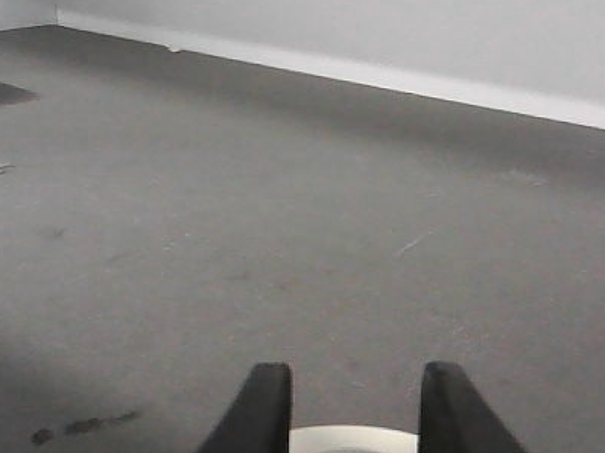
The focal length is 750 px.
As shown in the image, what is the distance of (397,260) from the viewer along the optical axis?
416 mm

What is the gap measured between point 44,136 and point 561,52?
43.6 centimetres

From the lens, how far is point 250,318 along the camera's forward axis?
36.1 centimetres

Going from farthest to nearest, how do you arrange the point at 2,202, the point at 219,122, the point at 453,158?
the point at 219,122
the point at 453,158
the point at 2,202

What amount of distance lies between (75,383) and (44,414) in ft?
0.07

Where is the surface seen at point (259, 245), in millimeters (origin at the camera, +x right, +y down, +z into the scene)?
(-25, 11, 435)

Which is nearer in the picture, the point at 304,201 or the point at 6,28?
the point at 304,201

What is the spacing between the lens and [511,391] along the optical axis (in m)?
0.30

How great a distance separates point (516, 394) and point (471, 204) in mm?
208

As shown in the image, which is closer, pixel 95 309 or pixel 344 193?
pixel 95 309

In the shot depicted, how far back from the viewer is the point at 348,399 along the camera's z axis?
0.30 m

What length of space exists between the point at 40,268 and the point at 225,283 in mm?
100

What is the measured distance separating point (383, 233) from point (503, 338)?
126 millimetres

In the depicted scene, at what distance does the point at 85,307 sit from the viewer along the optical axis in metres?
0.37

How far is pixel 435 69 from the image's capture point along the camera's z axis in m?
0.73

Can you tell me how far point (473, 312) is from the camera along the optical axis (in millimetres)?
364

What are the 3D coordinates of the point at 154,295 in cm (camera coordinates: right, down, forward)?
(-7.3, 3.5, 38.2)

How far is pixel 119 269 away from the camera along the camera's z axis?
408 millimetres

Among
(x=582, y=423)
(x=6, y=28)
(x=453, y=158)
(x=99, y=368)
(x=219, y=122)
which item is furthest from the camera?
(x=6, y=28)

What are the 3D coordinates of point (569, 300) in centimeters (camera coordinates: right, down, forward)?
(13.5, 3.7, 37.4)

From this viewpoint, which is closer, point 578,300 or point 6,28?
point 578,300

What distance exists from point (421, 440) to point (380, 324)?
9.47 inches

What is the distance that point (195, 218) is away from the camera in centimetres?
47.2
